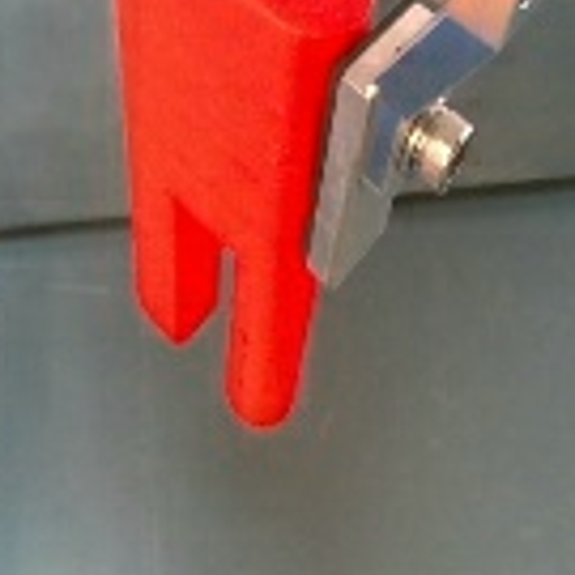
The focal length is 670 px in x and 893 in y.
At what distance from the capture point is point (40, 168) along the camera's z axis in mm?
313

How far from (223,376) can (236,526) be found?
2.05 inches

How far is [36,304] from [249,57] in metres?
0.221

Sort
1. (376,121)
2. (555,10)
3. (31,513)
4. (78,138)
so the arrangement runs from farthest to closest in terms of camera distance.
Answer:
(555,10) > (78,138) > (31,513) > (376,121)

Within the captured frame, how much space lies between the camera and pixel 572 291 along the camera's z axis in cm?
33.4

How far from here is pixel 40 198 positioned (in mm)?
315

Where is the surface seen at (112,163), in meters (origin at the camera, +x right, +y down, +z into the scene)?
(-0.086, -0.046, 0.319)

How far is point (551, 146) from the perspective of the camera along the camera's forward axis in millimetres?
360

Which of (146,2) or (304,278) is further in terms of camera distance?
(304,278)

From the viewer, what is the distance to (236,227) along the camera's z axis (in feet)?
0.463

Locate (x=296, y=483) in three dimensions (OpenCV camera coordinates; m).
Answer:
(0.003, 0.059, 0.273)

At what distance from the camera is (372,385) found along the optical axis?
29.9 cm

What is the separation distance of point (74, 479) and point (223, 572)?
0.220ft

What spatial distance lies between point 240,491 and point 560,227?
0.196 metres

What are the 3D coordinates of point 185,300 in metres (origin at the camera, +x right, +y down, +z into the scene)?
(-0.028, 0.003, 0.179)

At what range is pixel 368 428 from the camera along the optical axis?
0.289 metres

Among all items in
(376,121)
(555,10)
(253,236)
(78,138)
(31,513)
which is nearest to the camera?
(376,121)

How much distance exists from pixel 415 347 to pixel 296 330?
16.4 cm

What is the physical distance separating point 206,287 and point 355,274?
0.509ft

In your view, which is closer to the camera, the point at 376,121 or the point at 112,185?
the point at 376,121

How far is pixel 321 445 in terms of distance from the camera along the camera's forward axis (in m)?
0.282

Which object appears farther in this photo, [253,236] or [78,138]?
[78,138]

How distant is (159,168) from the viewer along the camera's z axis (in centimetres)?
14.9
